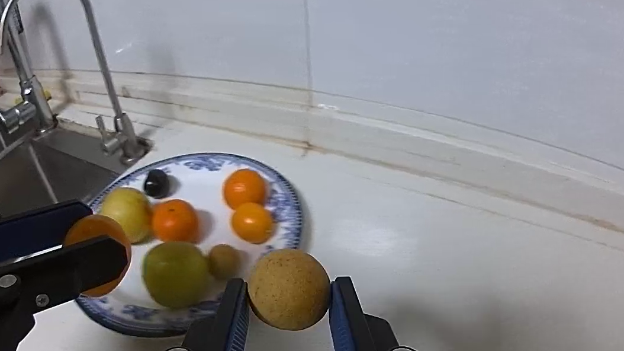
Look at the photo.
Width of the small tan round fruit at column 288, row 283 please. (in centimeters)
roughly 2.7 cm
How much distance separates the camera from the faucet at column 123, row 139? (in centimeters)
The camera is 42.2 cm from the faucet at column 123, row 139.
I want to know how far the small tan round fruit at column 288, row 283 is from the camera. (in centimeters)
About 11.0 cm.
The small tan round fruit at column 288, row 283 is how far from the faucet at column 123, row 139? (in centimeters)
Around 38.5 cm.
